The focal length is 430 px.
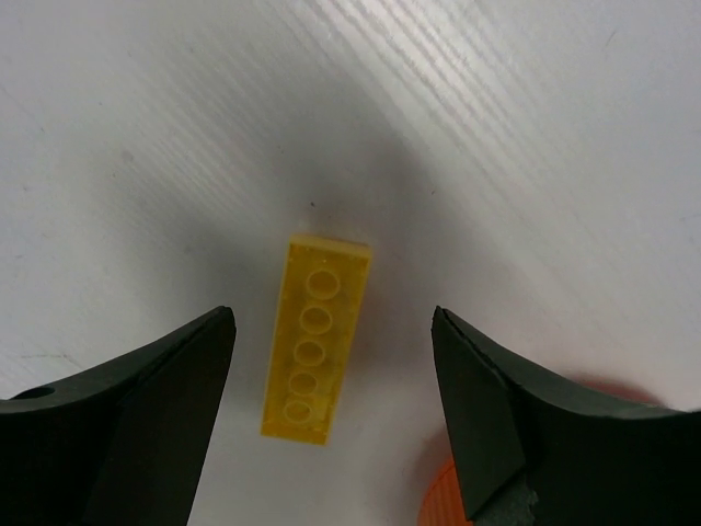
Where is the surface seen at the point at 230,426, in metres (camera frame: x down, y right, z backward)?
(0.077, -0.059, -0.209)

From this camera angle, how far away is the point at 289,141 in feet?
0.509

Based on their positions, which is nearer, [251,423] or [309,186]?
[309,186]

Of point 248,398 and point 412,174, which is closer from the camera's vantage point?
point 412,174

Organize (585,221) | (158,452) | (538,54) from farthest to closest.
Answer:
1. (585,221)
2. (538,54)
3. (158,452)

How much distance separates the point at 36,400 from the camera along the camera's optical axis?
0.069m

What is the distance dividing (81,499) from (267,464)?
163mm

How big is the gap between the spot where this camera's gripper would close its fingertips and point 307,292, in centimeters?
2.2

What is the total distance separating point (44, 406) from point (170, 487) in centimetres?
4.4

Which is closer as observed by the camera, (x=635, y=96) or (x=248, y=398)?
(x=635, y=96)

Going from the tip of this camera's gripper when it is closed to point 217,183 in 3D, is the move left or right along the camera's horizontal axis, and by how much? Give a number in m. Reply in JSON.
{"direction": "left", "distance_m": 0.044}

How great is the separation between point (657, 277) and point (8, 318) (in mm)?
278

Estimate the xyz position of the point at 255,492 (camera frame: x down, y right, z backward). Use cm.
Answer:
(11.9, -5.1, -22.7)

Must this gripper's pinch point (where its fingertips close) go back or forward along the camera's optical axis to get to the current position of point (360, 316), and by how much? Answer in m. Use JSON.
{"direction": "forward", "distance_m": 0.033}

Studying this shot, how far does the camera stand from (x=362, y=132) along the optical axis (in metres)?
0.153

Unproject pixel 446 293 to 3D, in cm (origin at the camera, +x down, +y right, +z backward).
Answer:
(1.0, 4.0, -17.8)

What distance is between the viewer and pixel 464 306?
0.180 metres

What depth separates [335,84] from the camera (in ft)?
0.483

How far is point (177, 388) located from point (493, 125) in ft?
0.430

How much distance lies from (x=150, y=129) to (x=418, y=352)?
0.139 metres

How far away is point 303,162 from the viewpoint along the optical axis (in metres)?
0.158

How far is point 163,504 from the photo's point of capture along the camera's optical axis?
93 millimetres

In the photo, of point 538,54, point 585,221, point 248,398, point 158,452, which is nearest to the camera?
point 158,452

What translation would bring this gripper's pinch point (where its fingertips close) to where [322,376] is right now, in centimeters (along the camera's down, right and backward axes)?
(2.9, -0.6, -3.4)

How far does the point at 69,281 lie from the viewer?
179mm

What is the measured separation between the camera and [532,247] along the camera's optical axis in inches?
6.67

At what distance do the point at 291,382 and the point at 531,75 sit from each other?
0.149 meters
